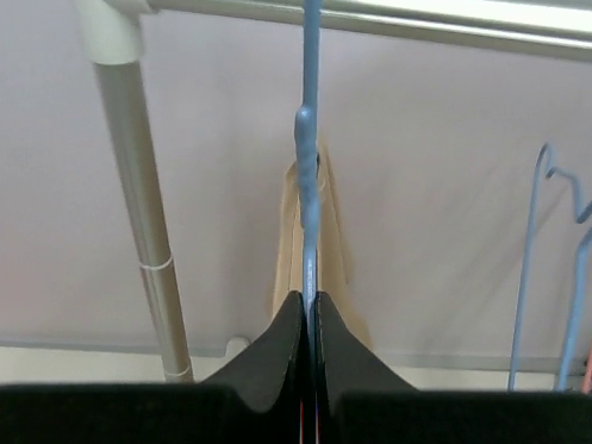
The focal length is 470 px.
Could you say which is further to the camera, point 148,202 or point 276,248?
point 276,248

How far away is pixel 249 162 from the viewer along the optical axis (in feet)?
1.589

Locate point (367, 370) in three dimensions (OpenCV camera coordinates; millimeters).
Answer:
(13, 28, 85)

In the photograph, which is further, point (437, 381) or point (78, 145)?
point (437, 381)

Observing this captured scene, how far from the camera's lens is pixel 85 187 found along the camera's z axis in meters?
0.514

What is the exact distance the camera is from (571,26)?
0.160 metres

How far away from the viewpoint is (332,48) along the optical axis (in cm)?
40.9

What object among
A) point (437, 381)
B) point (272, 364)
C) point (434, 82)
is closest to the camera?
point (272, 364)

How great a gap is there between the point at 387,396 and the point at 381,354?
2.241 ft

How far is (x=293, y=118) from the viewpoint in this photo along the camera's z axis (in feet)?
1.477

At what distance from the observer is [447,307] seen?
61.4 centimetres

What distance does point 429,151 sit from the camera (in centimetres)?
46.9

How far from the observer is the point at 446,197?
50.2cm

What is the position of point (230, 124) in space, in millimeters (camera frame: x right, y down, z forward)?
(-63, -94, 459)

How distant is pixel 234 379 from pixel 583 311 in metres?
0.679

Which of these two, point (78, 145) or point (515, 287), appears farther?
point (515, 287)

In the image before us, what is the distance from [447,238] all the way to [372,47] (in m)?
0.244

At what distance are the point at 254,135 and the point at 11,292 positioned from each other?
1.363ft

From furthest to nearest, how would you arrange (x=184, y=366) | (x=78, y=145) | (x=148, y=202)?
(x=78, y=145) > (x=184, y=366) > (x=148, y=202)

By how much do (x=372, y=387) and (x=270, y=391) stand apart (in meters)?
0.017

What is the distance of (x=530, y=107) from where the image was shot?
0.433 m

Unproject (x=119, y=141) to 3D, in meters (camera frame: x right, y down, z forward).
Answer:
(-0.088, -0.040, 0.238)

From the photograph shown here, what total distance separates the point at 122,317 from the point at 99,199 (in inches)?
8.09
